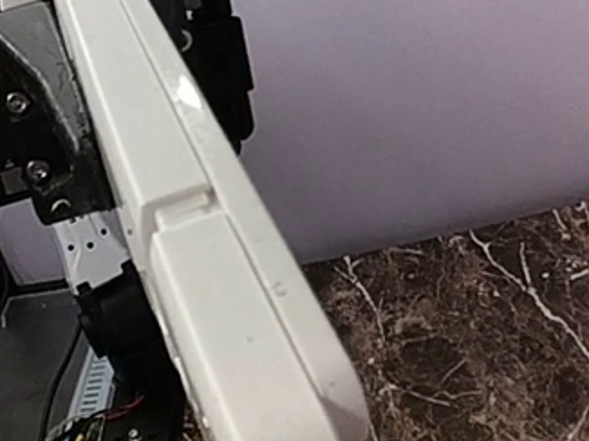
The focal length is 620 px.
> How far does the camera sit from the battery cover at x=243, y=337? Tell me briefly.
Depth: 65 millimeters.
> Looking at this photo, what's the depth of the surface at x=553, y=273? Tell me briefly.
About 669 millimeters from the camera.
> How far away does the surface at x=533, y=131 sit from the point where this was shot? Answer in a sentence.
The depth is 759 millimeters.
